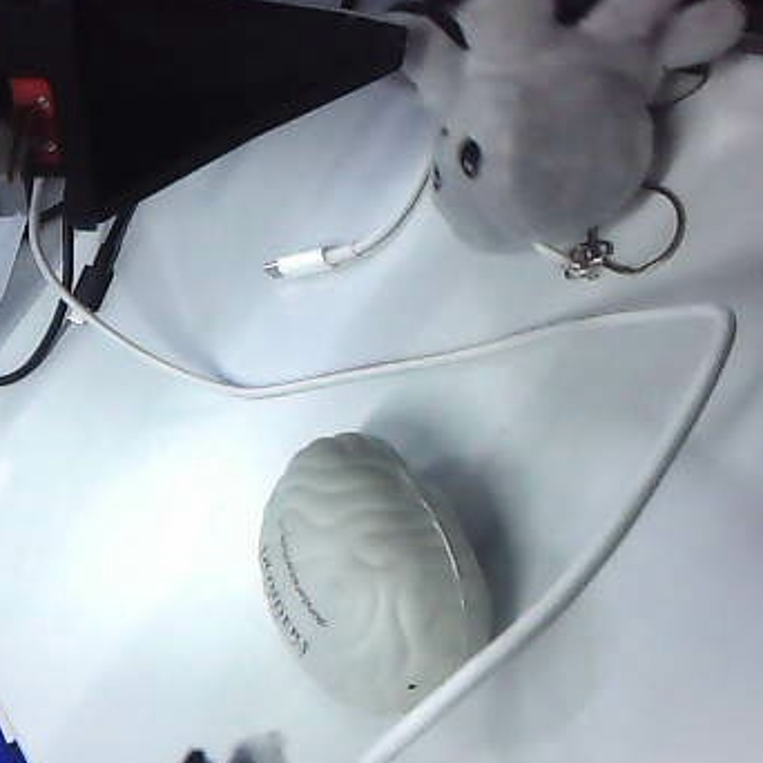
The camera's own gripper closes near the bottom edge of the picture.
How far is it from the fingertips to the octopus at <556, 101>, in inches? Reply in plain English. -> Straight-line range from the fingertips to the octopus at <556, 101>: 7.5 inches.
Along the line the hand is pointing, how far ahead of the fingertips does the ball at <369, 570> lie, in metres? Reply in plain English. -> The forward offset of the ball at <369, 570> from the gripper's fingertips along the gripper's pointing direction is 0.118 metres.
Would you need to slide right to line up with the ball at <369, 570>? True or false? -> true
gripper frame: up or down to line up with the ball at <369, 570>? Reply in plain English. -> For pointing at the ball at <369, 570>, the required vertical shift in the tool frame is down.
